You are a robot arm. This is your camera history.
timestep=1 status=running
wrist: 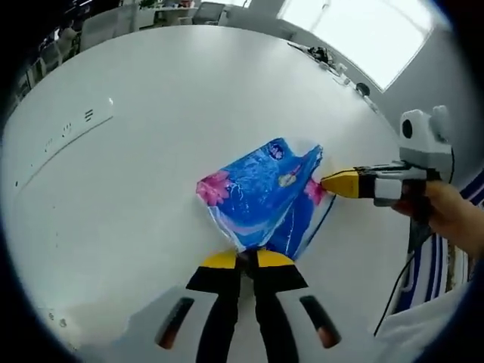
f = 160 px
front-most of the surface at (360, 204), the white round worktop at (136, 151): the white round worktop at (136, 151)
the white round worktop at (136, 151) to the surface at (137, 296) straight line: 13.2 cm
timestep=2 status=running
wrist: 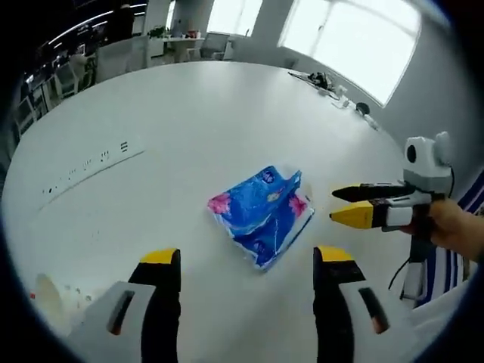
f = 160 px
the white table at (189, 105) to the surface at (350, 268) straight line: 40.4 cm
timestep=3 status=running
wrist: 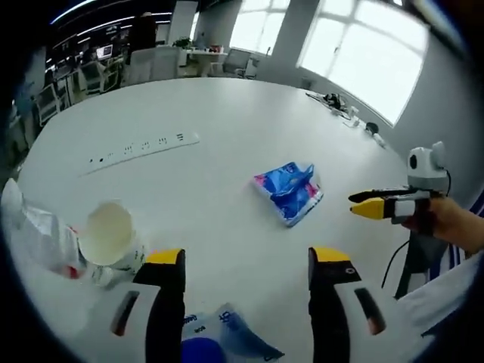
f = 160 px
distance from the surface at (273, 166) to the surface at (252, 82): 78.6 cm
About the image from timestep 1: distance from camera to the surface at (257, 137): 19.0 cm
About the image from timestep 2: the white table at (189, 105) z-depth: 33.6 cm
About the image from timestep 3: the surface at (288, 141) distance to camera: 43.4 cm
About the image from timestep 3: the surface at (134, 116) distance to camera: 35.9 cm
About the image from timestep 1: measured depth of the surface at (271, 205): 12.0 cm
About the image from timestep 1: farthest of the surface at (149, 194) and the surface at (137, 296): the surface at (149, 194)
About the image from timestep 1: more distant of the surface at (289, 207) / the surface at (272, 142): the surface at (272, 142)
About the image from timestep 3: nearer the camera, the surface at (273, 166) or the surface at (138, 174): the surface at (138, 174)
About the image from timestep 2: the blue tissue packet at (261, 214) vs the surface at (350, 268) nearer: the surface at (350, 268)
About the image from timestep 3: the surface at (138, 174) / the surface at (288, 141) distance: 38.1 cm
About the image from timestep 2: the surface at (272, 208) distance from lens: 19.0 cm
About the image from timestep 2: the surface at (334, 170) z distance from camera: 32.2 cm
